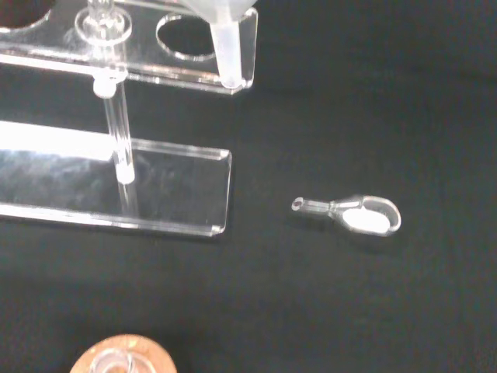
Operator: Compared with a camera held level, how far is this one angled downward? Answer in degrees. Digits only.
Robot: 56
